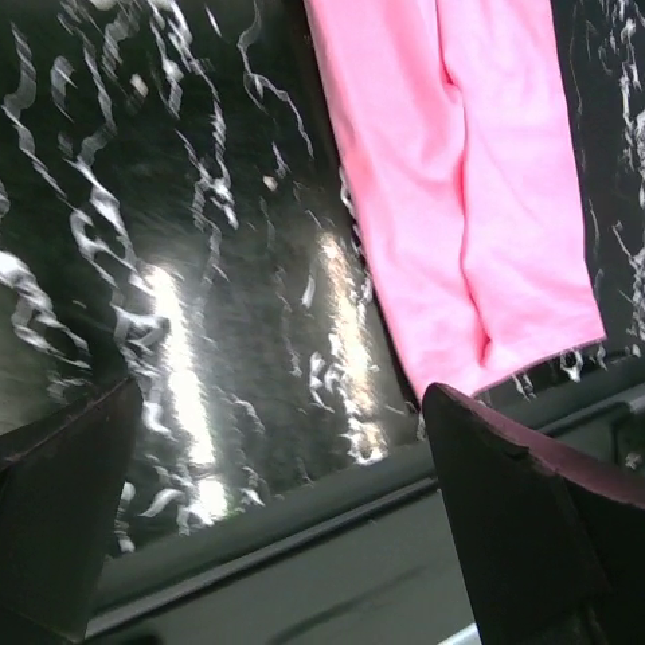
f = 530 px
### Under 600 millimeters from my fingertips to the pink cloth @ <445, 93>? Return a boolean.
True

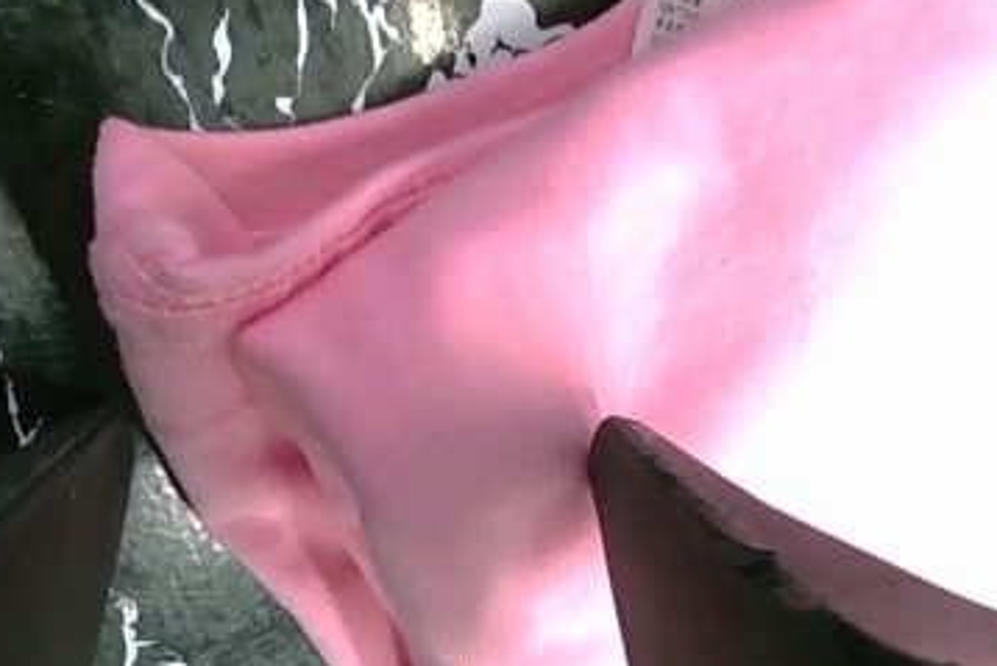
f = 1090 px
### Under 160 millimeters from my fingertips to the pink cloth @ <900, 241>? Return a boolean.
True

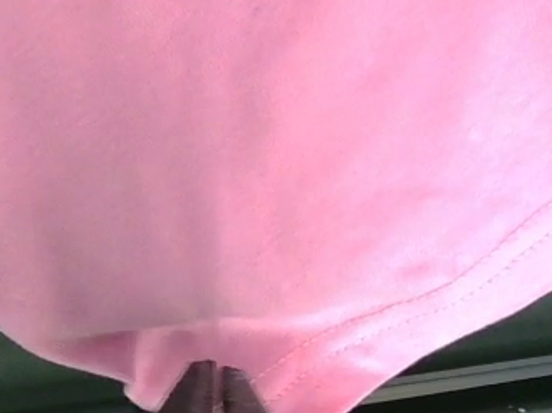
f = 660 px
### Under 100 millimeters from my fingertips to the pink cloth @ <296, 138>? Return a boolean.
True

